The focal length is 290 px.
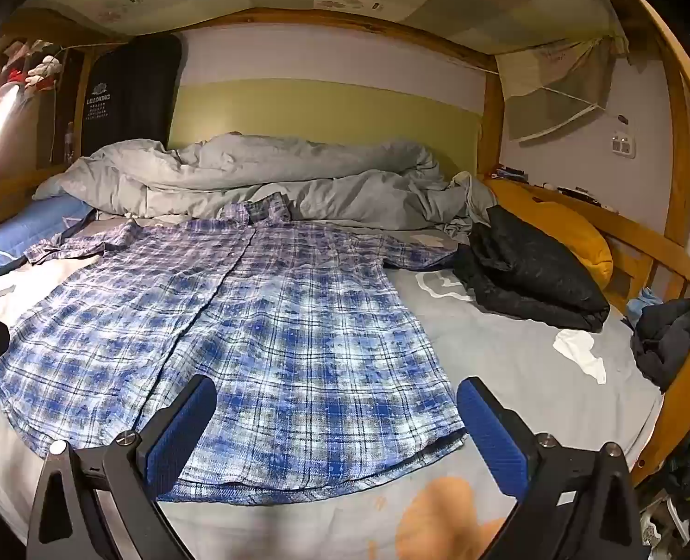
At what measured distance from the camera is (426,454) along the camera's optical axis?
0.625 feet

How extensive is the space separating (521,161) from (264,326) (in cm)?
130.6

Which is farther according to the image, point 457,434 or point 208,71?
point 208,71

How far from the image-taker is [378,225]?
854 mm

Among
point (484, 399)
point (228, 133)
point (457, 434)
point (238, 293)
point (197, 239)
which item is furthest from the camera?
point (228, 133)

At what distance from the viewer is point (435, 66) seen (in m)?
1.036

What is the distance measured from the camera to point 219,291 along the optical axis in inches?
15.51

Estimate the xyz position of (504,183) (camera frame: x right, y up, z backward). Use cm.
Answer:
(61.6, 38.0, -93.7)

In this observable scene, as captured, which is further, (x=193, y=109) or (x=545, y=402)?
(x=193, y=109)

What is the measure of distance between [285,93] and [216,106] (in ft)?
0.976

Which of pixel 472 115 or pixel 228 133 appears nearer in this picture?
pixel 228 133

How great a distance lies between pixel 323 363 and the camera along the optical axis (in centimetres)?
27.6

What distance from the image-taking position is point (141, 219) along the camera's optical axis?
737 mm

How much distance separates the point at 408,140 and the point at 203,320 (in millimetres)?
1059

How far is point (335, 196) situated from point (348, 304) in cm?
51.9

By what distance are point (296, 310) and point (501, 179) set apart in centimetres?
106.4

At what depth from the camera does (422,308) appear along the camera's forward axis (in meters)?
0.410

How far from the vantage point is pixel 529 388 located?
0.829ft

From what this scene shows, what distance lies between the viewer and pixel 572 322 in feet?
1.188

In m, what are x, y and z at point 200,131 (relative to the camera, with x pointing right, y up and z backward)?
(-0.611, 0.652, -0.995)

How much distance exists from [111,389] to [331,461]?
21.2cm

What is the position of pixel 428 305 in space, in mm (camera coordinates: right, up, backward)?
(128, -38, -421)

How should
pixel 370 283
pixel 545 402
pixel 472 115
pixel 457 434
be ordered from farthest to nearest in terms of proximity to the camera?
pixel 472 115, pixel 370 283, pixel 545 402, pixel 457 434
